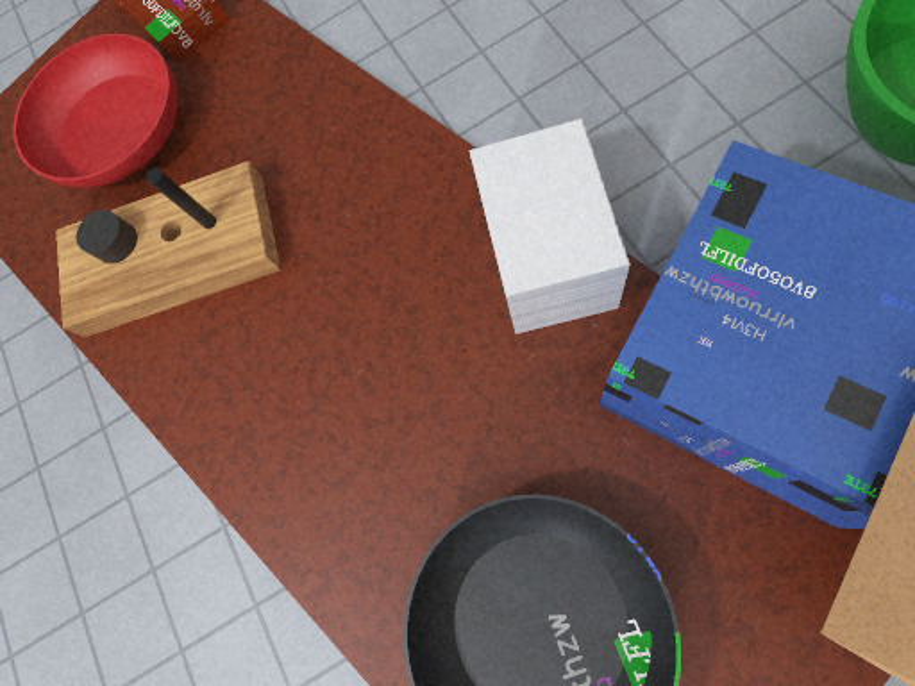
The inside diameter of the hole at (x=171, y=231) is 0.5 inches.
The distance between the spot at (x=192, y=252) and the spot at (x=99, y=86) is 5.5 inches.
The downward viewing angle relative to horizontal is 71 deg.
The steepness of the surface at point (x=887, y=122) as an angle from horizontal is 75 deg.
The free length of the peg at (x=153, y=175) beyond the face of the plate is 1.7 inches.
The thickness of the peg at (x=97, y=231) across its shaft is 0.9 inches.
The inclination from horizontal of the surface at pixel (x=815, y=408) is 0 deg.
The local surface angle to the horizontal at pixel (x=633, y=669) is 41 deg.
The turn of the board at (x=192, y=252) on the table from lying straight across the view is 16 deg.
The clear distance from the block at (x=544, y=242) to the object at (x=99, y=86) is 6.8 inches.
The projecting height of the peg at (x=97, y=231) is 0.5 inches.
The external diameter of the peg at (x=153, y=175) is 0.3 inches.
